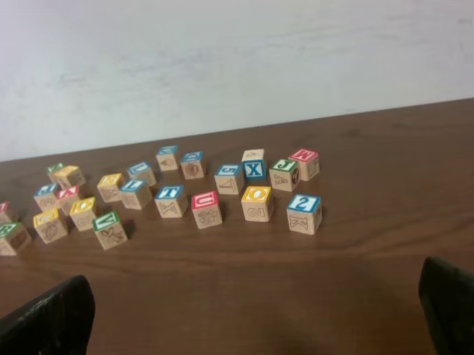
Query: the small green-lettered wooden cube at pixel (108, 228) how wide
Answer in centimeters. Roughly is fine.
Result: 3 cm.
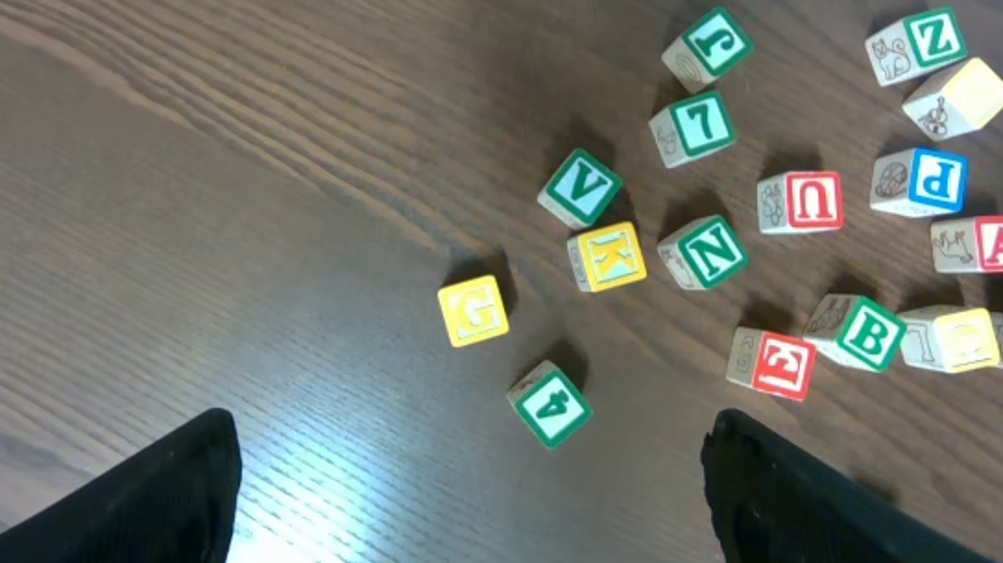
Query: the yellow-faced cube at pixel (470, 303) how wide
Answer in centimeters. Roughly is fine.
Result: 3 cm.
